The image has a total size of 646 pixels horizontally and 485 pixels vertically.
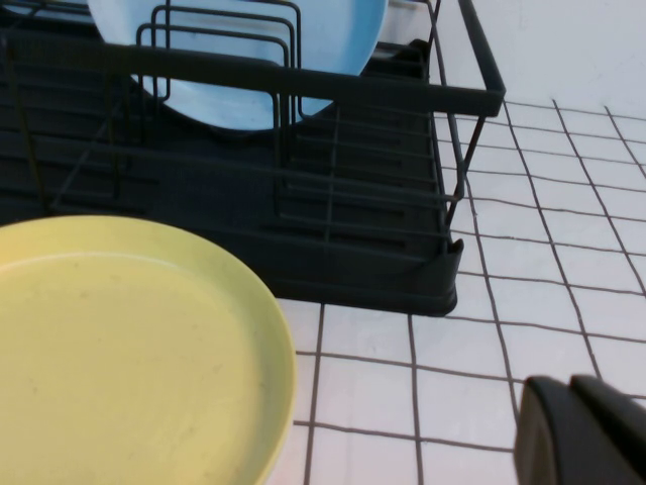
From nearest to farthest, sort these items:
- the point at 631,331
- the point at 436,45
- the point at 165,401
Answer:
the point at 165,401, the point at 631,331, the point at 436,45

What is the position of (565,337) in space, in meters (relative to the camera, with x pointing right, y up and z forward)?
(0.145, -0.051, 0.356)

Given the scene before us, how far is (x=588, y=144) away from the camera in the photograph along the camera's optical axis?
0.540 meters

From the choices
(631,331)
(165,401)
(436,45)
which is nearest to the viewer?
(165,401)

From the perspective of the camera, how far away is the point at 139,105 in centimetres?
44.6

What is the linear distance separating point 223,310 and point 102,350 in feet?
0.195

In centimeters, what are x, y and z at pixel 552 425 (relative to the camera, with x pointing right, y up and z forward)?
(3.6, -2.7, 9.2)

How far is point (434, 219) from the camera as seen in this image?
1.314 feet

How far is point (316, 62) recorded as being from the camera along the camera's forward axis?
0.438 meters

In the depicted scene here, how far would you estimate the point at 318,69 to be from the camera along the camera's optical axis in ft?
1.444

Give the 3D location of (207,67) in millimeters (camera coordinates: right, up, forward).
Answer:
(-47, 80, 270)

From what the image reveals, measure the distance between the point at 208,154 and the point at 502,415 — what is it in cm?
26.1

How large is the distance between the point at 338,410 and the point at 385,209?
6.06 inches

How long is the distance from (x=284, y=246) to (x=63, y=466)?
15.6 cm

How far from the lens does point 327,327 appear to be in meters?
0.336

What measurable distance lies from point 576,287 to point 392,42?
299 millimetres

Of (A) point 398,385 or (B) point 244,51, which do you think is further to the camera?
(B) point 244,51

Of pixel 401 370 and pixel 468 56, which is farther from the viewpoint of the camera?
pixel 468 56

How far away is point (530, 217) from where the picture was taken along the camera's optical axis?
448 millimetres

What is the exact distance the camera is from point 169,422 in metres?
0.265

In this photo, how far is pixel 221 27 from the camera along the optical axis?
1.401ft

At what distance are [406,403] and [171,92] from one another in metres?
0.276

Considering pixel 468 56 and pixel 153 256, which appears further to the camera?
pixel 468 56
